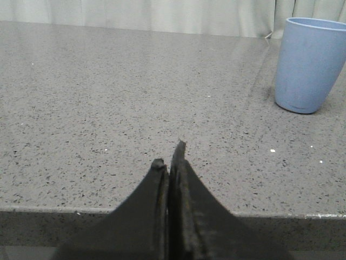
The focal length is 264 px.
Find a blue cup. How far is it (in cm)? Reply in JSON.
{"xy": [309, 65], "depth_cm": 30.3}
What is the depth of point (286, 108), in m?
0.35
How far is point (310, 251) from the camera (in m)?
0.20
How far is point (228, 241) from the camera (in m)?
0.06
